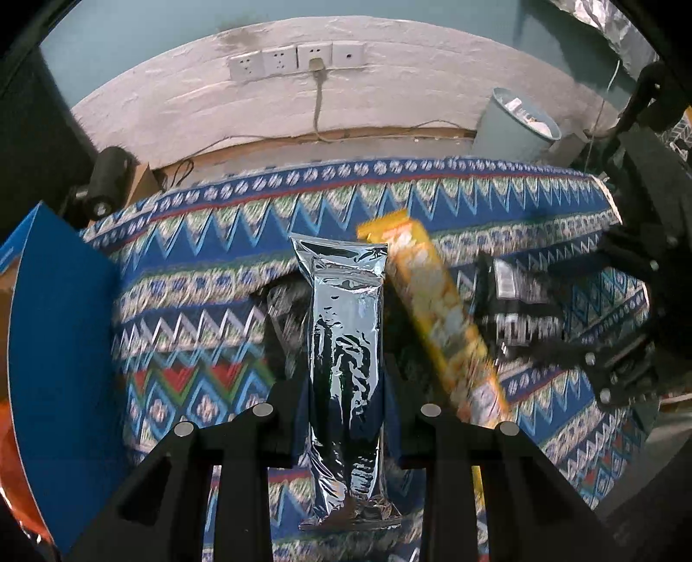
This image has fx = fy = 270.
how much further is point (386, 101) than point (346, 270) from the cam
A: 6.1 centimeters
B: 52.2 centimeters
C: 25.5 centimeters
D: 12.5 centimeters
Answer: B
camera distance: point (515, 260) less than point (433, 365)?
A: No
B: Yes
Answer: A
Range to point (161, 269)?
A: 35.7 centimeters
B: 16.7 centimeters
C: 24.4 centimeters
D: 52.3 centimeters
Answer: B
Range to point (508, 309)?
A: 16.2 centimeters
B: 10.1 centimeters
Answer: A
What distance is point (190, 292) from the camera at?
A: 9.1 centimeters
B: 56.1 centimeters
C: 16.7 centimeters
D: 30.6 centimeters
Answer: C
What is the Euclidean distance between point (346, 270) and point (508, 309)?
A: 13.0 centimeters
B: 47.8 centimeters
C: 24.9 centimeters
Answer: A
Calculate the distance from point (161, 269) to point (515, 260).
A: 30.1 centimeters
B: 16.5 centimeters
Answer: A
